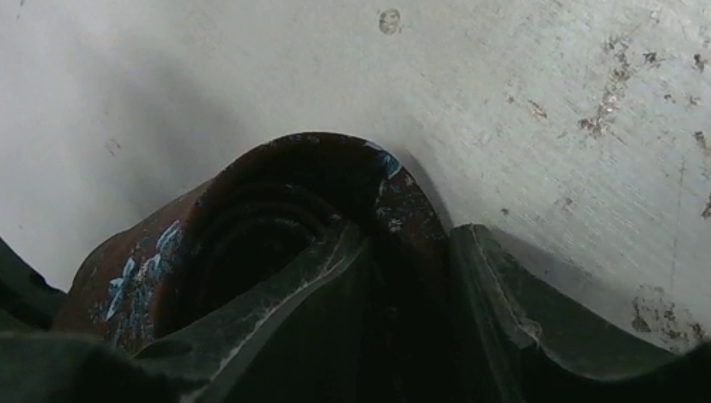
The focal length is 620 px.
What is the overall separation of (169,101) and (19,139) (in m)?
0.101

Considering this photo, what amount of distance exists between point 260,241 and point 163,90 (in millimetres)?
92

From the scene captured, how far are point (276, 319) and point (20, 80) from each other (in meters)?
0.237

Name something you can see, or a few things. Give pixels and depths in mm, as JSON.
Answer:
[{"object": "roll", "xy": [293, 175], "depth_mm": 150}]

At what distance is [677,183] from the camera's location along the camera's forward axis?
0.397 feet

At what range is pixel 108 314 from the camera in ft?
0.463

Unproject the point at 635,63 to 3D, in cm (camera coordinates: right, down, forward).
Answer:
(6.0, -2.9, 12.4)

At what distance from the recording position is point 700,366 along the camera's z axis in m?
0.032

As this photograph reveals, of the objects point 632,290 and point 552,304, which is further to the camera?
point 632,290

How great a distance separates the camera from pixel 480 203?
0.149 metres

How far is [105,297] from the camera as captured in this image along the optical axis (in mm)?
145

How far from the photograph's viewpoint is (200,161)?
20.8 cm

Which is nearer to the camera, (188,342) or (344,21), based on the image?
(188,342)

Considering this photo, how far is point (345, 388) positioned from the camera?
4.80 inches

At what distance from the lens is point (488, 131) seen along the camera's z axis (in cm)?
14.6

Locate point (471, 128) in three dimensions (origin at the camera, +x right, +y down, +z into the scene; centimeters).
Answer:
(2.9, -1.8, 14.8)

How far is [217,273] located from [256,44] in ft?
0.255

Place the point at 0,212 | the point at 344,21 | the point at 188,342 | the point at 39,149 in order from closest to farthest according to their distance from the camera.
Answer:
the point at 188,342, the point at 344,21, the point at 39,149, the point at 0,212
